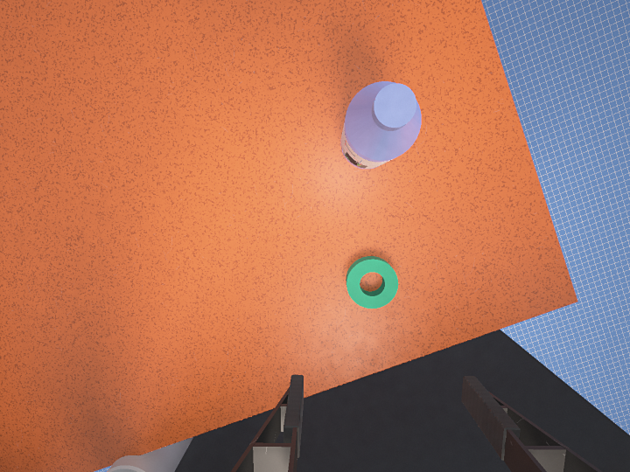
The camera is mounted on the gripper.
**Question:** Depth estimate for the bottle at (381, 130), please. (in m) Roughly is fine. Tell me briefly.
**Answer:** Depth: 0.23 m.

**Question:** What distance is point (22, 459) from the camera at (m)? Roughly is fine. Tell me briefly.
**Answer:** Looks like 0.47 m.

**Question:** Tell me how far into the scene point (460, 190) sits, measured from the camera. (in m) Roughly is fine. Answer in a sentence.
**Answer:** It's about 0.38 m away.

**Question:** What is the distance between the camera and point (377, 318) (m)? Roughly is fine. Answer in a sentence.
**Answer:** I'd say 0.41 m.

